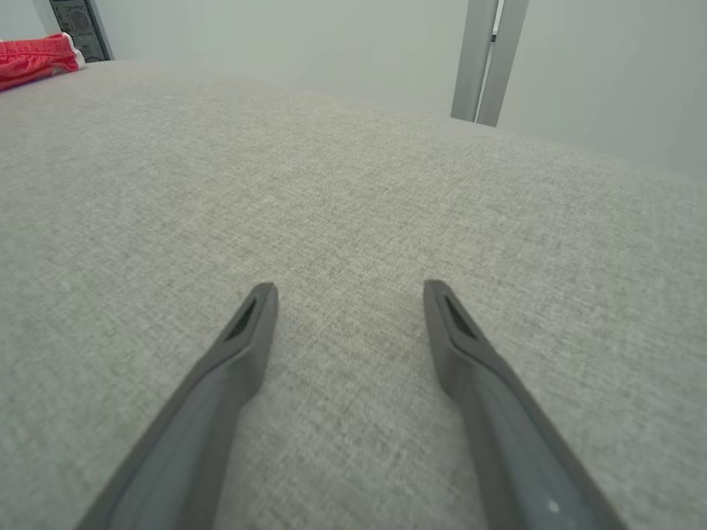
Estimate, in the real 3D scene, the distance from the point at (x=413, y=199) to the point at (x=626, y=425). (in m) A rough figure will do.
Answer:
I get 0.11 m.
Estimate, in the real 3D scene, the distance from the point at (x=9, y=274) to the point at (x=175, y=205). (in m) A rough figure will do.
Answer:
I get 0.06 m.
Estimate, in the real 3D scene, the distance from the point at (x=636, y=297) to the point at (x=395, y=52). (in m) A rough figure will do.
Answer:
I get 0.59 m.
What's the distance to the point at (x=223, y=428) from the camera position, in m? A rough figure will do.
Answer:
0.07 m or so.
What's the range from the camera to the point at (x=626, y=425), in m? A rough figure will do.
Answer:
It's about 0.09 m away.
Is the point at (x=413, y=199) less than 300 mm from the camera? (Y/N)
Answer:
Y.
